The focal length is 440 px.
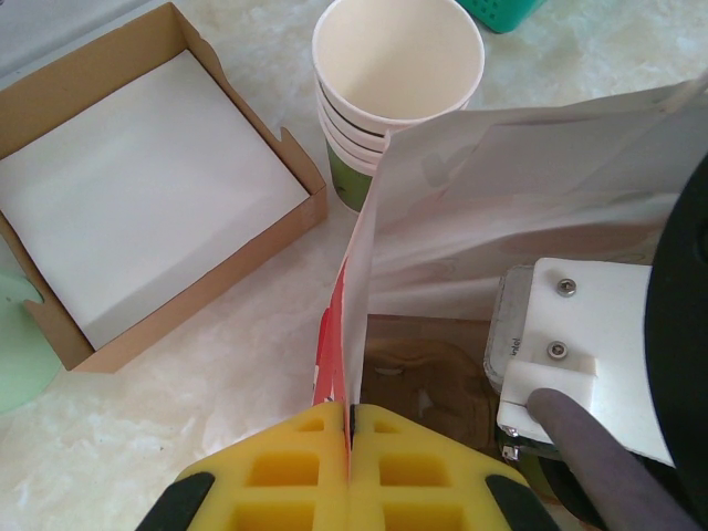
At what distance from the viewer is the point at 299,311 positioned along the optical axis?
1.113 feet

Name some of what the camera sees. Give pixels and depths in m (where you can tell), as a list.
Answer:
- paper bag (498, 209)
- open cardboard box (144, 188): 0.352 m

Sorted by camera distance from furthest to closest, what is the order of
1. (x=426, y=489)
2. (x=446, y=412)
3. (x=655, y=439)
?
(x=446, y=412) > (x=655, y=439) > (x=426, y=489)

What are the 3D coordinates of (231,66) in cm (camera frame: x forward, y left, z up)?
(39.8, 10.6, 18.6)

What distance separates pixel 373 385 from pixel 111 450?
0.634 feet

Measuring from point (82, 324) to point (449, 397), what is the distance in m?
0.269

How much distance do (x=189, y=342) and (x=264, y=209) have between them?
0.389ft

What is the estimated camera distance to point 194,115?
371 millimetres

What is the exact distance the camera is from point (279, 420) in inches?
12.49

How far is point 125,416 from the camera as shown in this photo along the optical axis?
315 millimetres

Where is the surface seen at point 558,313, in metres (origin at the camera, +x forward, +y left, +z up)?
(0.125, -0.061, -0.013)

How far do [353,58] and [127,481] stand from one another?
0.320 metres

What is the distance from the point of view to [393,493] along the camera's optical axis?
6.0 centimetres

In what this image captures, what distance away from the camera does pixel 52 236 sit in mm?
337

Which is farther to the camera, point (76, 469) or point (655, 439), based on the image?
point (76, 469)

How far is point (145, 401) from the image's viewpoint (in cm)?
31.8

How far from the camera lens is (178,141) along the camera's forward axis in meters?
0.364

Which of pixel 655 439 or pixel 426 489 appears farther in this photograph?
pixel 655 439
